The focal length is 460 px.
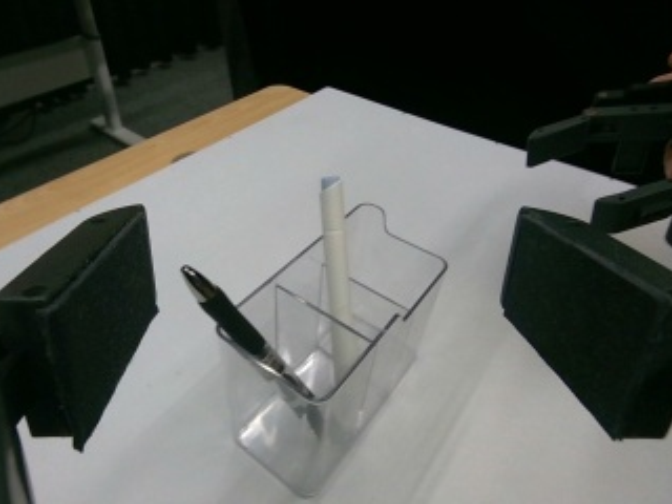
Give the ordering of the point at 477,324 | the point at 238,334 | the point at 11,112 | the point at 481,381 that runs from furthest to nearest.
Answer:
the point at 11,112
the point at 477,324
the point at 481,381
the point at 238,334

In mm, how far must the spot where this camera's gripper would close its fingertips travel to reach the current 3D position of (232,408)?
161

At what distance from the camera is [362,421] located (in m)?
0.255

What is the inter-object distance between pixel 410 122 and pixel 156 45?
7.367ft

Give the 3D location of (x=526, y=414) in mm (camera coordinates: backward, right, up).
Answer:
(-296, 118, -102)

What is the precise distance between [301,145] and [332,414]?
1.285 ft

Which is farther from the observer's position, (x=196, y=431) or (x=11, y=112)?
(x=11, y=112)

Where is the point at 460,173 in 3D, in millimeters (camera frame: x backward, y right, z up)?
(-506, 133, 85)

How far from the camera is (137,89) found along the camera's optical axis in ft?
7.223

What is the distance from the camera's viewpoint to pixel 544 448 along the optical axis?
28.1cm

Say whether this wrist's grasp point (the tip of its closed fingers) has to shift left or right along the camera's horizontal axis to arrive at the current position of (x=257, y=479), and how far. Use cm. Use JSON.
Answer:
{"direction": "left", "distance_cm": 4.4}

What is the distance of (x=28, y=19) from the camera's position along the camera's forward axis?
171.0 centimetres

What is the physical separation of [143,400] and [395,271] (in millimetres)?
180

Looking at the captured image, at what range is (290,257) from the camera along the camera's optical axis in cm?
39.1

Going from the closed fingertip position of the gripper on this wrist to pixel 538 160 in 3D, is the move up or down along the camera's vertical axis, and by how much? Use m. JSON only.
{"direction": "up", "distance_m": 0.064}

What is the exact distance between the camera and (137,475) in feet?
0.810

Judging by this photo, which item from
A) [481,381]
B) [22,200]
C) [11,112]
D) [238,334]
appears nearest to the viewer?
[238,334]

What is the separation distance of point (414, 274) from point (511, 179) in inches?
10.72

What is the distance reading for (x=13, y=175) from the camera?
1603 mm

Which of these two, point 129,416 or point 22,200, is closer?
point 129,416

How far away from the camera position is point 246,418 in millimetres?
234

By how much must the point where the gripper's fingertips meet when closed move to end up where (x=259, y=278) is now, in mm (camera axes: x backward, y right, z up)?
(-256, -63, -19)

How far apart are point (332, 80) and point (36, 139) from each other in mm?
1387

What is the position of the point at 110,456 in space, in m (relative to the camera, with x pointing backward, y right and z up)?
(-0.253, -0.131, -0.119)

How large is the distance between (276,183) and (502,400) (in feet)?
0.955

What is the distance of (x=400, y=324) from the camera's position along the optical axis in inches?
8.94

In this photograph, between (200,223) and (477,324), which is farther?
(200,223)
